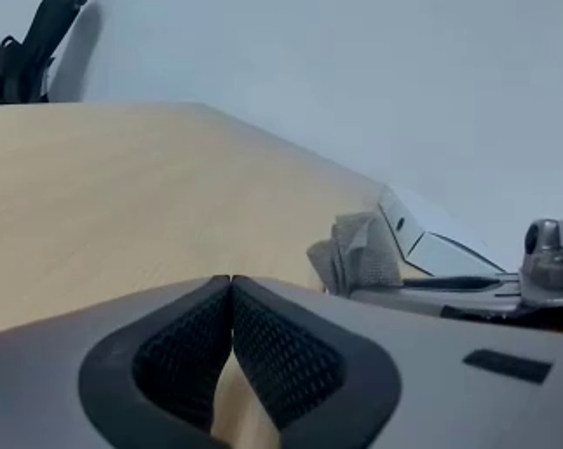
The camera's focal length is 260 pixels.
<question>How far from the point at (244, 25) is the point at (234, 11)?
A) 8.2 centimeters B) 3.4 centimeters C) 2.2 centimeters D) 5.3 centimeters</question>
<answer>A</answer>
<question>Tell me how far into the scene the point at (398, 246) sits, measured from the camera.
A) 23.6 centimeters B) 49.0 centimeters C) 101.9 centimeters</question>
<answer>B</answer>
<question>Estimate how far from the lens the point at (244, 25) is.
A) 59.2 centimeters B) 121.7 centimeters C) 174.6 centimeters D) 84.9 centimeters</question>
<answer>D</answer>
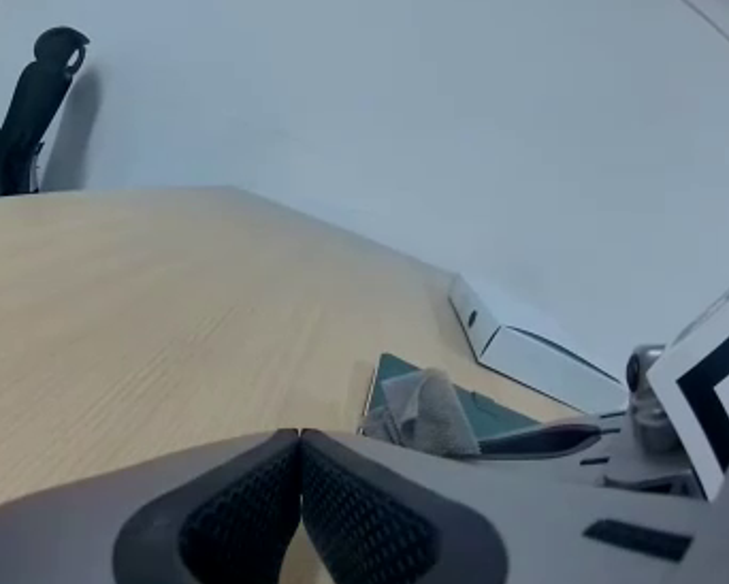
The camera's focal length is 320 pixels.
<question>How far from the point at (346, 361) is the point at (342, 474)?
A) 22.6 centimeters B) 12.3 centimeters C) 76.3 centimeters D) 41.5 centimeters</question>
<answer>A</answer>
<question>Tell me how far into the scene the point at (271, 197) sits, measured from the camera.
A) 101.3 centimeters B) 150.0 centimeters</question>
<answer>A</answer>
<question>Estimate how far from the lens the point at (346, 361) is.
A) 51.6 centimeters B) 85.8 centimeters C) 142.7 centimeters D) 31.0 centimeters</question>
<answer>D</answer>
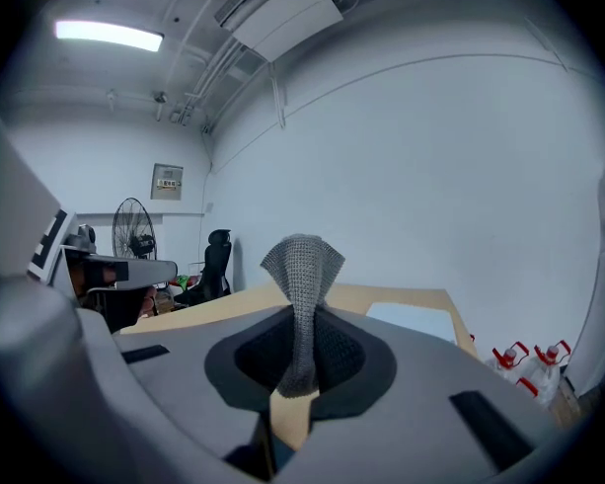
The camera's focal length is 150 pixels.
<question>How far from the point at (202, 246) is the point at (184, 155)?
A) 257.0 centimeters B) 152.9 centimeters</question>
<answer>B</answer>
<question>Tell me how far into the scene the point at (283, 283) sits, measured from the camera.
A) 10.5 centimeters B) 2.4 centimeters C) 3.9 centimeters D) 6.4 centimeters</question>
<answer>A</answer>
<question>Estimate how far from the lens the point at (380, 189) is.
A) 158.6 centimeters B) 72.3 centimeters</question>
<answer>B</answer>
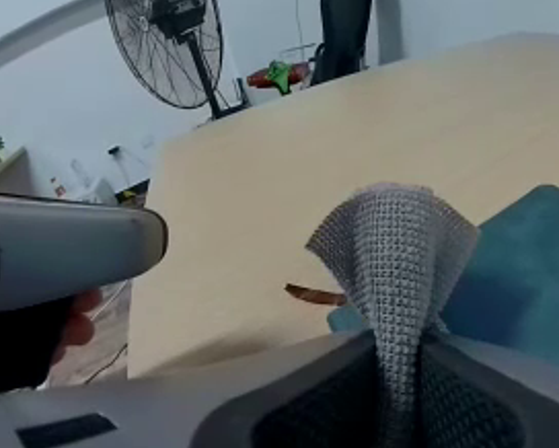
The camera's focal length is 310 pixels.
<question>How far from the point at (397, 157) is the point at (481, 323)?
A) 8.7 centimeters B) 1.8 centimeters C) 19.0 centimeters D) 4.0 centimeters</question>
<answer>C</answer>
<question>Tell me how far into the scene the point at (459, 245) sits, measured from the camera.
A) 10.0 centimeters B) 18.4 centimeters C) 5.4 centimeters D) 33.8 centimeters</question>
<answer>A</answer>
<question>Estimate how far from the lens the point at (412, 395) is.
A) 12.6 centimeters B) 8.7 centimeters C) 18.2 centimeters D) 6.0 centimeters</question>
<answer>B</answer>
